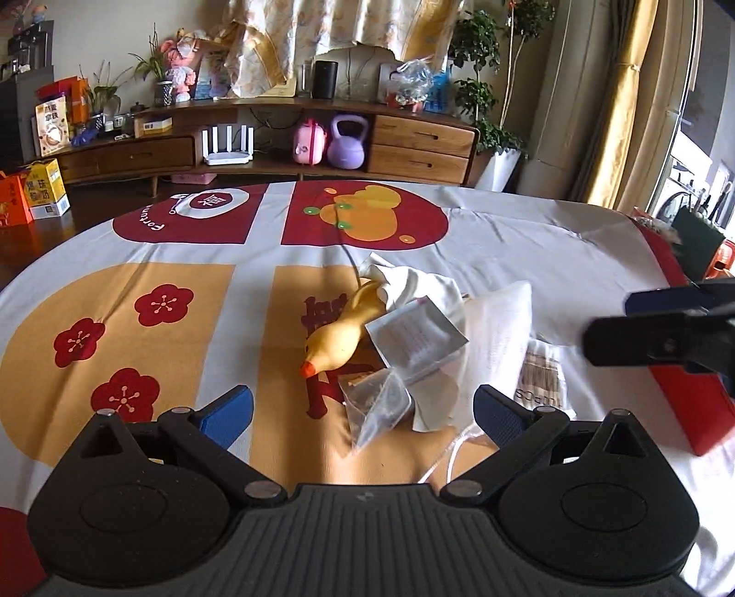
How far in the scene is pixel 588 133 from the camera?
1358mm

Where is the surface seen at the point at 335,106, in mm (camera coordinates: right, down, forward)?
(-132, -927, 1407)

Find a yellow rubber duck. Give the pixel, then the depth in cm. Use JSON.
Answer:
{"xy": [337, 337], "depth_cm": 21.9}

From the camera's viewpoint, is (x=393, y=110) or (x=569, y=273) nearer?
(x=569, y=273)

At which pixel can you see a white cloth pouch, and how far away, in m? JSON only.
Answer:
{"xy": [494, 335], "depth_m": 0.224}

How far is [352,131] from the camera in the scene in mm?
1493

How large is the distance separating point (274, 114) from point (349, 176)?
584 mm

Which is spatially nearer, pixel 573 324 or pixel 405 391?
pixel 405 391

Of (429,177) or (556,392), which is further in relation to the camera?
(429,177)

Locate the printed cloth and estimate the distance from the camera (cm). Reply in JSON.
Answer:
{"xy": [137, 256], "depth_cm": 30.5}

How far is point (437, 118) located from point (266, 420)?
1707 millimetres

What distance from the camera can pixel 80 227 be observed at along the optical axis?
1.22 metres

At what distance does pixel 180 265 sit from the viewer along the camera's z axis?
0.996 feet

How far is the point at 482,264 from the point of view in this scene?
37.9cm

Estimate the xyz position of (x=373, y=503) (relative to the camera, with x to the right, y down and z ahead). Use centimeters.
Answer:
(0.2, 3.7, 5.6)

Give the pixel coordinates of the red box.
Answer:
(703, 413)

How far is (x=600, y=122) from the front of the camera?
125.7 centimetres

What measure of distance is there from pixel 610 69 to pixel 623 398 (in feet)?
6.09

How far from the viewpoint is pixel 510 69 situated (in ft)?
4.47

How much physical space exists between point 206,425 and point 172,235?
325 mm

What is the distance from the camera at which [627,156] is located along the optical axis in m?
1.27
